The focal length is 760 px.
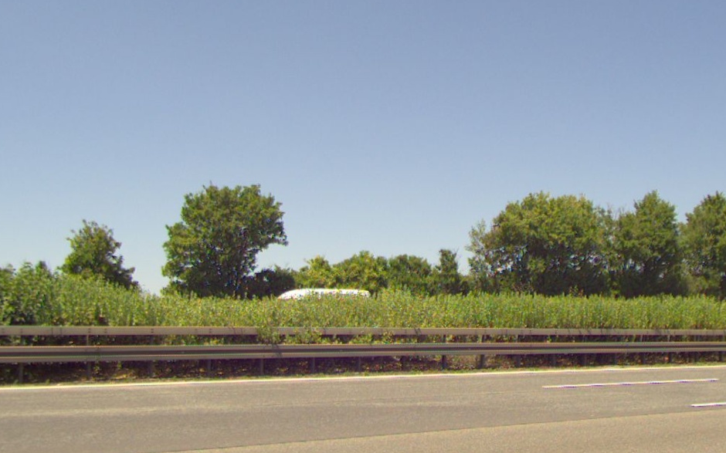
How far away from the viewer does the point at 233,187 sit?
42296 millimetres

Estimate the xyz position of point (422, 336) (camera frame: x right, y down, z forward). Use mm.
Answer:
(1622, 2903, 20627)

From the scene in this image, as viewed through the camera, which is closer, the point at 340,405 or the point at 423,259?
the point at 340,405

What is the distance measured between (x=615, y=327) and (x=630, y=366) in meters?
3.11

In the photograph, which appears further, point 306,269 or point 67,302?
point 306,269

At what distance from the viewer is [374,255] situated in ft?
160

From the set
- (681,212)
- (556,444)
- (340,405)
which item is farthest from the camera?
(681,212)

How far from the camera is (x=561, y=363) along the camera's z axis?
2198 cm

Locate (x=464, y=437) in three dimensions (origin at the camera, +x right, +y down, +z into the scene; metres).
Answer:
(1.22, 2.45, 8.95)

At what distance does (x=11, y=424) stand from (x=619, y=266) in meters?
55.0

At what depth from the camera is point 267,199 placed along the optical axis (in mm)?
41689

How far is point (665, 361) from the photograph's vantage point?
77.9 feet

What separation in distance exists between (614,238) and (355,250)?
2195 cm

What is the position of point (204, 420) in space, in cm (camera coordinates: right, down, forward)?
(-211, 248, 990)

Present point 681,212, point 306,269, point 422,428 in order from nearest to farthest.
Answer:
point 422,428
point 306,269
point 681,212

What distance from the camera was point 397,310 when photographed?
2025 cm

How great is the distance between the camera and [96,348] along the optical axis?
16.0m

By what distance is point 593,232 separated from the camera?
56.2 m

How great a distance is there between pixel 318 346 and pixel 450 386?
4.52 meters

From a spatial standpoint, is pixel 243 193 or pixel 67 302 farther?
pixel 243 193

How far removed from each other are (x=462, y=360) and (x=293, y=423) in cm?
1239

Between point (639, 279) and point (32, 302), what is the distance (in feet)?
172

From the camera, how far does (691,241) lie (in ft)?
214
